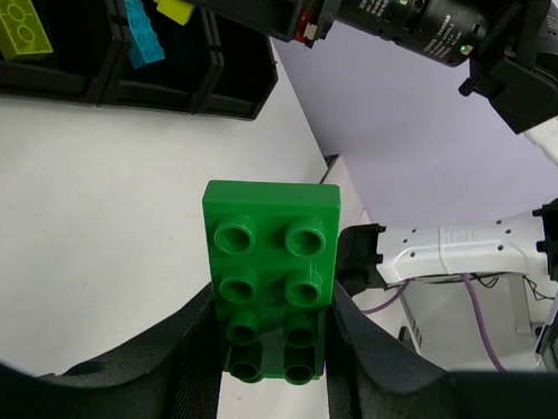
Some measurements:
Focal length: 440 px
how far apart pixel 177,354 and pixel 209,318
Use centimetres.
~2.9 cm

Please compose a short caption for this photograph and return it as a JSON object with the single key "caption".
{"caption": "A robotic gripper holding a green toy brick above a pale work surface"}

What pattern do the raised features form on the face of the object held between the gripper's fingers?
Two parallel columns of round studs

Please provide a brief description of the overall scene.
A gripper with dark fingers holds a green toy brick above a pale work surface. Black bins containing yellow and blue bricks are visible at the upper left. Parts of robotic equipment and some cables appear on the right side.

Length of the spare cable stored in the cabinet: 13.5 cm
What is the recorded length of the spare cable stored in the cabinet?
13.5 cm

